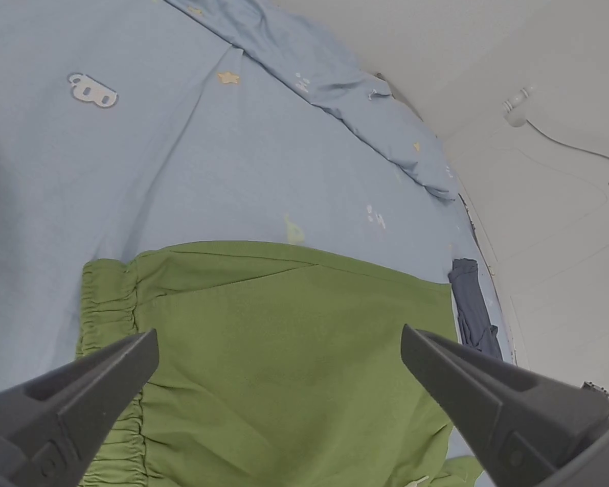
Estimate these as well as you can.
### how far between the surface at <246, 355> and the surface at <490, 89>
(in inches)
It comes to 64.8 inches.

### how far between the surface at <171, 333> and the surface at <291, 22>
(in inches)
It comes to 24.5 inches.

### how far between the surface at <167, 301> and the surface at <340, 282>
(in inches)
It comes to 6.5 inches.

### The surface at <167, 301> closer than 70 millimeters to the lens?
No.

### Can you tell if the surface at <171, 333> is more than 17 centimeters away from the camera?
No.

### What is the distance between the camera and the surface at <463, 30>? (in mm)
Somewhere near 1092 millimeters.

